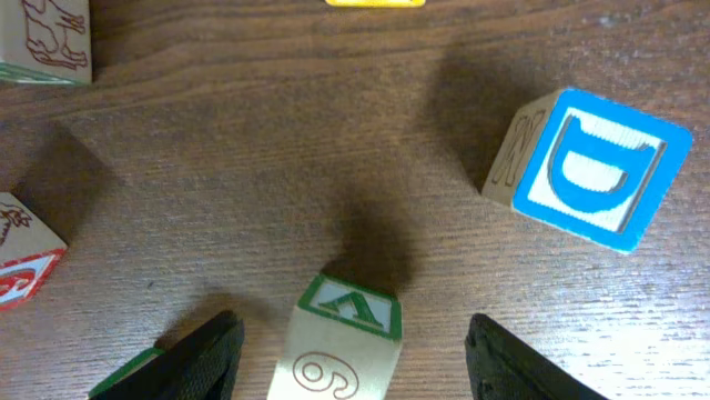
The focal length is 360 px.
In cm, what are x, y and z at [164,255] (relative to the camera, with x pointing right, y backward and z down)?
(-6.9, -13.2, 2.1)

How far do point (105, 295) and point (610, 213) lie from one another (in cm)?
16.6

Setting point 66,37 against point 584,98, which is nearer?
point 584,98

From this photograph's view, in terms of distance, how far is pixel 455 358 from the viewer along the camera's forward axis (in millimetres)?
121

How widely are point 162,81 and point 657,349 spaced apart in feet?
0.610

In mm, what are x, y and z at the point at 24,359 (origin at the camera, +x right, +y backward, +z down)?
(-131, -143, 64)

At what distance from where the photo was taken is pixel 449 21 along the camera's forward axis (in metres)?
0.112

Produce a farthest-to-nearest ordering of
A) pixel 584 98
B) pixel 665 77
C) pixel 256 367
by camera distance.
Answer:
pixel 256 367
pixel 665 77
pixel 584 98

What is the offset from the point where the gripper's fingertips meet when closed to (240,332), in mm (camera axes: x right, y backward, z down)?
(-30, -3, 2)

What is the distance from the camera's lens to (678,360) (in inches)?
4.40

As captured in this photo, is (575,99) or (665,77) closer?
(575,99)

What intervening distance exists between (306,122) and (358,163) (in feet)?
0.073

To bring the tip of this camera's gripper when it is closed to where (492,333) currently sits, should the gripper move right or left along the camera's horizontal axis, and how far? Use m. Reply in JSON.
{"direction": "right", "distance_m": 0.031}

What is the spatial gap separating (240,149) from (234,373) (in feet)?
0.232

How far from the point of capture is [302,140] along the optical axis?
0.399 ft

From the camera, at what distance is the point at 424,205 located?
0.387ft

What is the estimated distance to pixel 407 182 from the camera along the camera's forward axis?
0.388 ft

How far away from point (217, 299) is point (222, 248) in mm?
19

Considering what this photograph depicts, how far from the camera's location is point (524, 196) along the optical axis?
0.084 meters

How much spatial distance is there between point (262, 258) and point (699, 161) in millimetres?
140

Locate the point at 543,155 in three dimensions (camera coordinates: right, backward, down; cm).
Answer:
(4.4, -8.3, -1.0)

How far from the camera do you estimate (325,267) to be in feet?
0.407

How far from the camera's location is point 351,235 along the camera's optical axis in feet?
0.400

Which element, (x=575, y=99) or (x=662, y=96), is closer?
(x=575, y=99)

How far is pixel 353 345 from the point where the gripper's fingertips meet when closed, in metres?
0.004

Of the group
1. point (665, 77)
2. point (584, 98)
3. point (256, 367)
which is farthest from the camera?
point (256, 367)

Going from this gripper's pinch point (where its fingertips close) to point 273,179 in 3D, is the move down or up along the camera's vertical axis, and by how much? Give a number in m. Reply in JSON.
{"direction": "up", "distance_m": 0.041}
